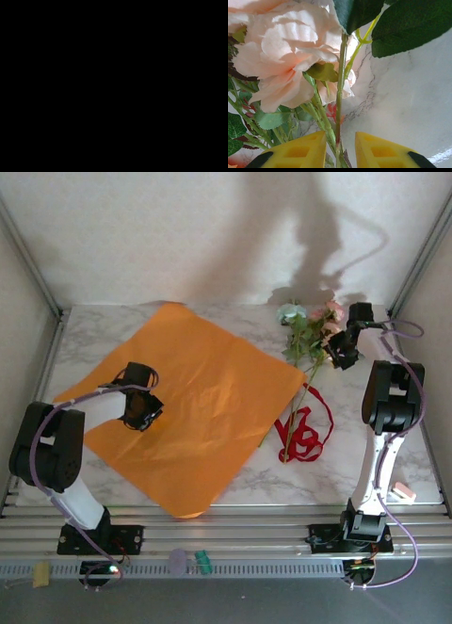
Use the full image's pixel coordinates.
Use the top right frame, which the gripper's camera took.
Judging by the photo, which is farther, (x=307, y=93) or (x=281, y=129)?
(x=281, y=129)

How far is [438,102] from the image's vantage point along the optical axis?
9.0 cm

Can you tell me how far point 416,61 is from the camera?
0.088 meters

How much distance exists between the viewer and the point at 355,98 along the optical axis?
11.7cm

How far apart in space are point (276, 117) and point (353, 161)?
8.9cm

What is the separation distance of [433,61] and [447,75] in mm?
11

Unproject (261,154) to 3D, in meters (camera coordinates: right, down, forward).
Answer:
(-0.036, 0.032, 0.062)

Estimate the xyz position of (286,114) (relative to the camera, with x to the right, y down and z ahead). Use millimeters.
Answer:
(-52, 29, 133)

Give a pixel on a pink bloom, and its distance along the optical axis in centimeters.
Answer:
[281,59], 7.6 centimeters

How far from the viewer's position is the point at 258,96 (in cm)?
8.5

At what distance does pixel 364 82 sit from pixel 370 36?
0.035 metres

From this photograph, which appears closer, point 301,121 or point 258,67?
point 258,67

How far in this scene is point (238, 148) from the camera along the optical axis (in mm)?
135

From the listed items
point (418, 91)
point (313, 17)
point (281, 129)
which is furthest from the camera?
point (281, 129)

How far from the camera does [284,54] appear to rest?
75mm

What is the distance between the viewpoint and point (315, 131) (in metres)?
0.153

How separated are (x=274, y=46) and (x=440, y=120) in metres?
0.114

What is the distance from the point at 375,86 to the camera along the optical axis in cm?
10.6
